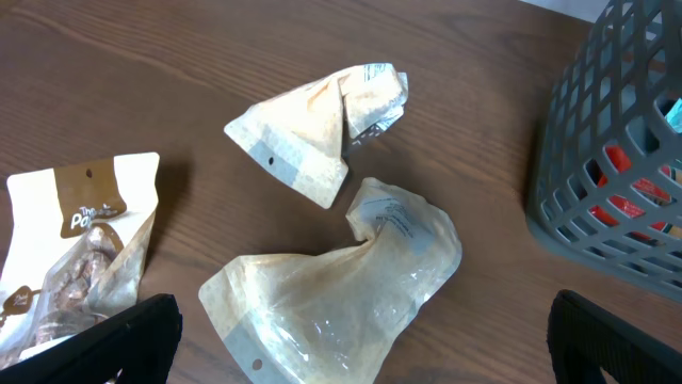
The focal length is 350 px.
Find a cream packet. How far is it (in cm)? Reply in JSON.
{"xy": [311, 315], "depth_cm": 26.0}
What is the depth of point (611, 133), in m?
0.225
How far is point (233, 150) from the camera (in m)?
0.365
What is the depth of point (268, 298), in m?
0.266
